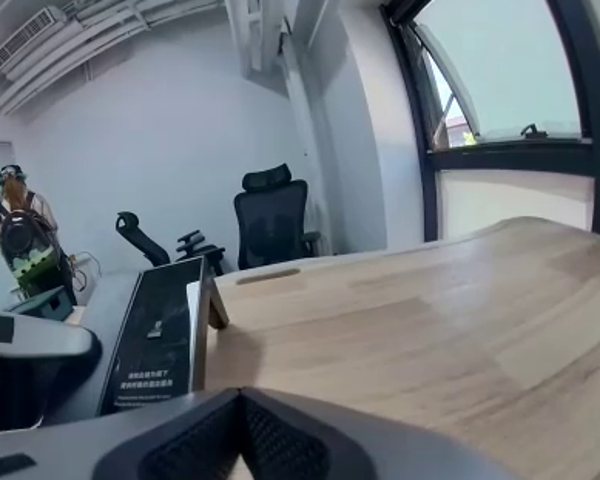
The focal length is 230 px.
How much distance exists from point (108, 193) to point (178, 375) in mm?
2632

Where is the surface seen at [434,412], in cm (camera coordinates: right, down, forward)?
(9.5, 10.6, 12.5)

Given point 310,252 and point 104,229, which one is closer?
point 310,252

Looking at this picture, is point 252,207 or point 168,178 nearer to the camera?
point 252,207

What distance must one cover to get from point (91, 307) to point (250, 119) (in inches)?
87.57

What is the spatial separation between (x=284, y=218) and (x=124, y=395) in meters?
1.378

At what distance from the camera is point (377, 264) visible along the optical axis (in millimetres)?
384

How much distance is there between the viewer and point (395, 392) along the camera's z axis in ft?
0.481

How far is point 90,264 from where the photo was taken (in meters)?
1.667

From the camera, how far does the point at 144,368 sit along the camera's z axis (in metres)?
0.116

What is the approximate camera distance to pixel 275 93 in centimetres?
202.6

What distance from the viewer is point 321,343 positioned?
0.697 feet

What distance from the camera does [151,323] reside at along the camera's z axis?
0.145 metres

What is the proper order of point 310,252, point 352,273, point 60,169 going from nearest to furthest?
point 352,273, point 310,252, point 60,169

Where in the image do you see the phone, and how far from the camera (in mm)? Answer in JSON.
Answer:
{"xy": [150, 329], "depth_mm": 141}

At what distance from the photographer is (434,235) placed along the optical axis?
4.270 ft

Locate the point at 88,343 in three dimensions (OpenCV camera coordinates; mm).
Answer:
(-151, 73, 114)

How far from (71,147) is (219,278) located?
2.783 metres
